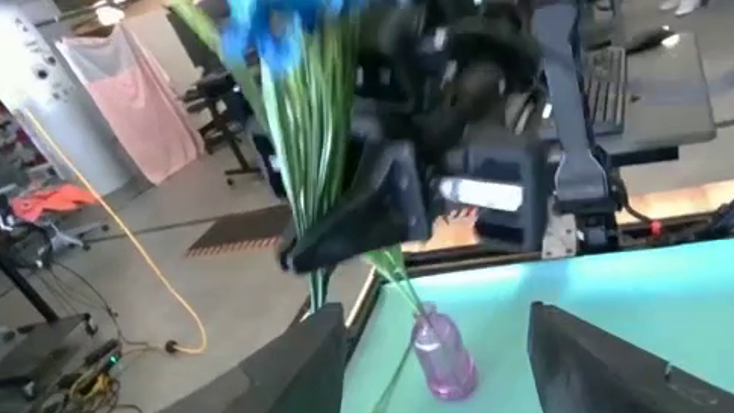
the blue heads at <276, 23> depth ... 0.188 meters
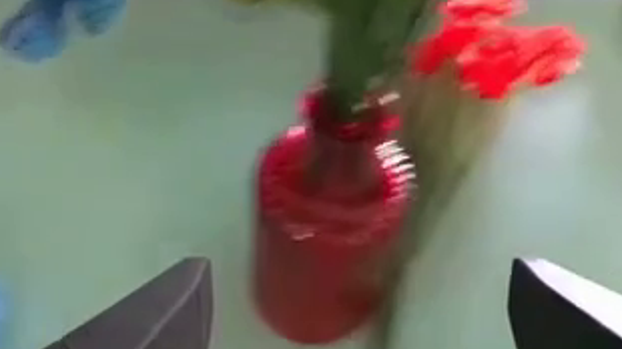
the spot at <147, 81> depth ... 0.373 meters
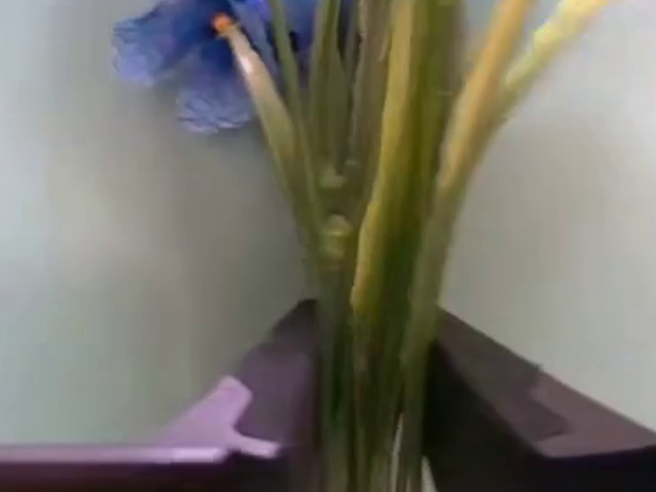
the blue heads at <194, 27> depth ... 0.107 meters
